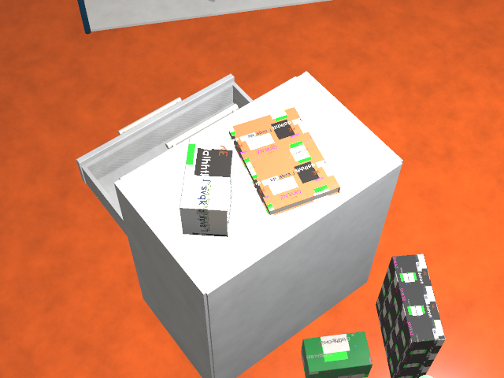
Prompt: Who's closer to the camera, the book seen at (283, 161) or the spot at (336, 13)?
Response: book seen at (283, 161)

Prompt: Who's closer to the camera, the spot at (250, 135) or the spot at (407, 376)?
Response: spot at (250, 135)

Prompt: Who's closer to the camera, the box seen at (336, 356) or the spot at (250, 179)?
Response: spot at (250, 179)

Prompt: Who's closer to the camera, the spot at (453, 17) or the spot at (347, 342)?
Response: spot at (347, 342)

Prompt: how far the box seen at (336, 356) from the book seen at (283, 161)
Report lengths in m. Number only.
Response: 0.43

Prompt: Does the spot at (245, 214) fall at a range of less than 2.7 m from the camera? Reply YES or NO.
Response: YES.

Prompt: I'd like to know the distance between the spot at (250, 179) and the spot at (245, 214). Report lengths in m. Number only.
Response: 0.07

